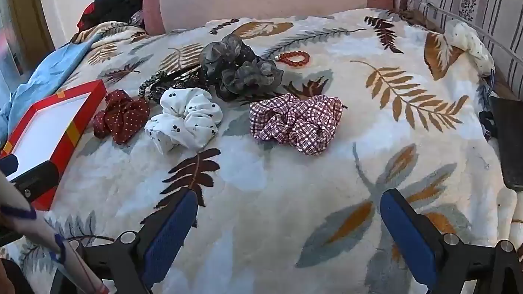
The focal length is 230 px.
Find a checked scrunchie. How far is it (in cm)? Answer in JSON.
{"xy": [297, 122], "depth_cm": 21.0}
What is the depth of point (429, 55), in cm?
36.7
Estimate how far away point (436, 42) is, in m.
0.37
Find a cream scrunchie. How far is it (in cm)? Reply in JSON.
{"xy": [468, 42], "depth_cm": 27.5}
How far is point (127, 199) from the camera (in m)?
0.17
